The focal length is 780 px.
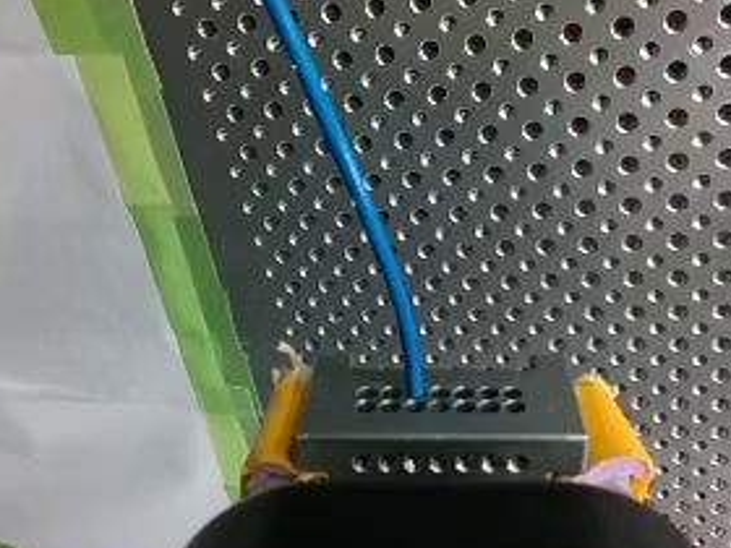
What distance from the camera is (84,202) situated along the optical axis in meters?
0.45

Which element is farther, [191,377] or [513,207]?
[191,377]

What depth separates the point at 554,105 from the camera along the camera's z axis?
340 millimetres

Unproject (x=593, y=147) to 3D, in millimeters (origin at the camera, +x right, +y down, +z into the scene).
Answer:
(101, -56, 341)

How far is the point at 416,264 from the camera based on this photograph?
409 millimetres

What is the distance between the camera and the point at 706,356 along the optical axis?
1.277ft

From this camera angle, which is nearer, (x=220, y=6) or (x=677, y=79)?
(x=677, y=79)

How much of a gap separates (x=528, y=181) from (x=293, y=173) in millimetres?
116

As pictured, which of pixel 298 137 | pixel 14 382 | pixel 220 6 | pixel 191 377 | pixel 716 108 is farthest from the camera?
pixel 14 382

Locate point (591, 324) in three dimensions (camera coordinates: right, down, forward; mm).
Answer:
(115, 26, 394)

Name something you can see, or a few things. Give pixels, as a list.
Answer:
- connector [442, 444]

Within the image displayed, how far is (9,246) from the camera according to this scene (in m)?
0.49

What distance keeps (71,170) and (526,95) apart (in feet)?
0.81

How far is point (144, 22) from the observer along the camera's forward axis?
0.37 meters

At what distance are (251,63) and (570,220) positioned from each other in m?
0.16

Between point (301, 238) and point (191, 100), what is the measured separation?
0.09 meters

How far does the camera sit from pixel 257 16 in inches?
13.91

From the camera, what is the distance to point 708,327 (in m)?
0.38
